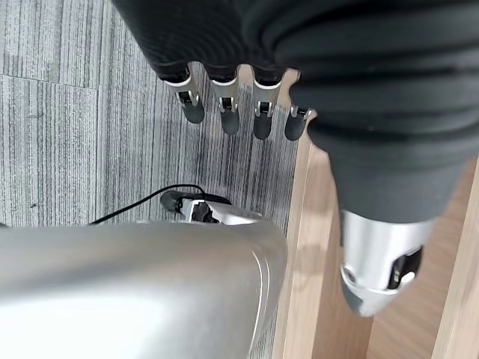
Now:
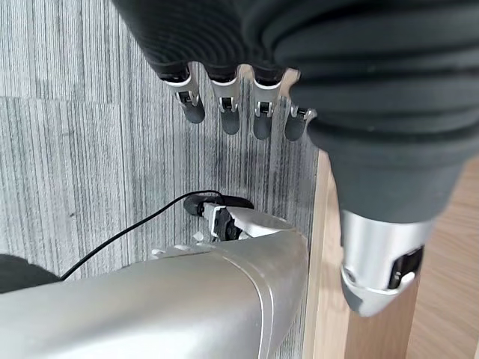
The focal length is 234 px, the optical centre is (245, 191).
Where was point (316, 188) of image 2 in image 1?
[293, 191]
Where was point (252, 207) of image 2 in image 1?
[231, 204]
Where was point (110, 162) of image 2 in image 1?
[82, 150]
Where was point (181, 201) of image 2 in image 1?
[158, 196]
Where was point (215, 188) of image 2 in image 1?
[195, 184]
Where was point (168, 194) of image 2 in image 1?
[144, 188]
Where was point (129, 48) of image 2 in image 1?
[112, 32]
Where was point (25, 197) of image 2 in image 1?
out of view
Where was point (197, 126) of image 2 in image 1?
[180, 120]
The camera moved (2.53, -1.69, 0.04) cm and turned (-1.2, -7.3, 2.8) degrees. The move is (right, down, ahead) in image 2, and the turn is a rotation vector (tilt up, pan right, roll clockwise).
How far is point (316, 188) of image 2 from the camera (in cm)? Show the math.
In image 1: (293, 191)
Lens distortion: small
Without the rotation = (293, 191) rotated by (1.2, 7.3, -2.8) degrees = (325, 183)
Disparity in x = 325 - 316 = 9 px, too small to triangulate
Estimated depth: about 67.5 cm
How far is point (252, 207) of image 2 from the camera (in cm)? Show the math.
In image 1: (231, 204)
Lens distortion: small
Without the rotation = (231, 204) rotated by (1.2, 7.3, -2.8) degrees = (261, 199)
Disparity in x = 261 - 252 = 9 px, too small to triangulate
Estimated depth: about 64.6 cm
